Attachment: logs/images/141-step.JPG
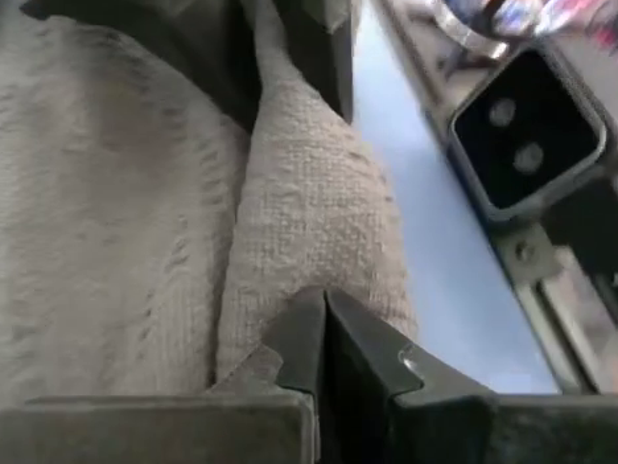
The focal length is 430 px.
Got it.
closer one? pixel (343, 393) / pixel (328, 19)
Pixel (343, 393).
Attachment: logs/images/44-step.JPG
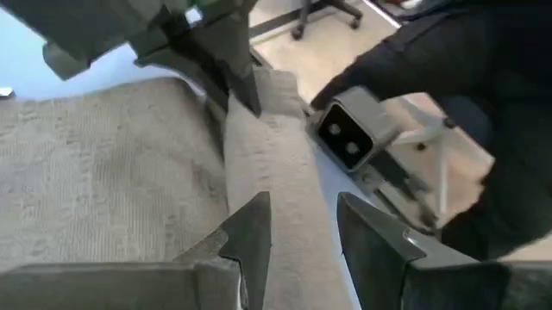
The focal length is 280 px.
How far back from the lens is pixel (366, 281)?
Approx. 79 millimeters.
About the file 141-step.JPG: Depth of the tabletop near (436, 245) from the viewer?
Approx. 167 millimeters.
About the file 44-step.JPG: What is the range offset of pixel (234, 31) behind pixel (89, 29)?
Approx. 52 millimeters.
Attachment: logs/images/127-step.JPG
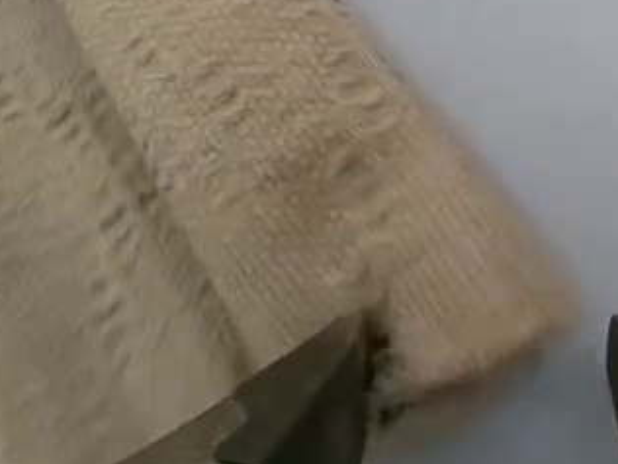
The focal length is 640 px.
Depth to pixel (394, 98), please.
Approx. 120 millimeters.
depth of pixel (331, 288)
Approx. 116 millimeters.
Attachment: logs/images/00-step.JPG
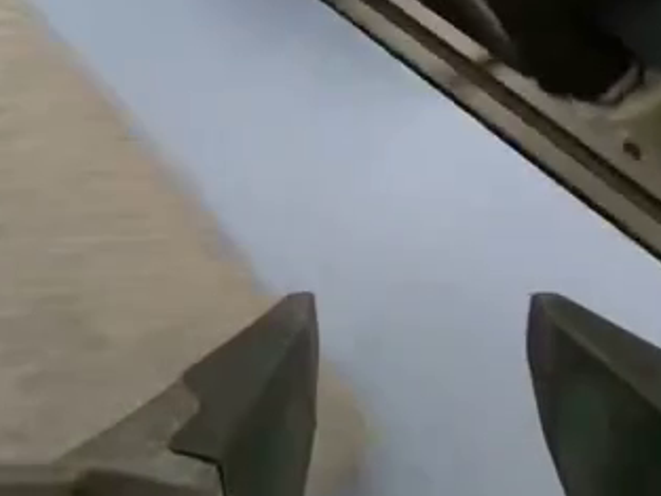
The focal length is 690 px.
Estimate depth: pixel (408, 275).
Approx. 166 millimeters.
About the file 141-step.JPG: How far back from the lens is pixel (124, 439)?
Approx. 35 millimeters.
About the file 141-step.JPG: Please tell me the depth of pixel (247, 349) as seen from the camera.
Approx. 101 millimeters.
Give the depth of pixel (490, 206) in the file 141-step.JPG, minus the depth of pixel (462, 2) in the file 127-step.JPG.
37 millimeters.
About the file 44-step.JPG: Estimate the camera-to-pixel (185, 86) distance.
Approx. 227 millimeters.
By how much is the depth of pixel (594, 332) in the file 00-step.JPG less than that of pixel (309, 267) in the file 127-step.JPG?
30 millimeters.
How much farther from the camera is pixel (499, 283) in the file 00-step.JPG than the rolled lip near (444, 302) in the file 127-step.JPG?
55 millimeters.
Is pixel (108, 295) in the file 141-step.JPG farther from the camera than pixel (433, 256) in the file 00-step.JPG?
No.
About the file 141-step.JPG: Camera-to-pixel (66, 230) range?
Approx. 119 millimeters.
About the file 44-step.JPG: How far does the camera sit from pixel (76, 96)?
Approx. 208 millimeters.
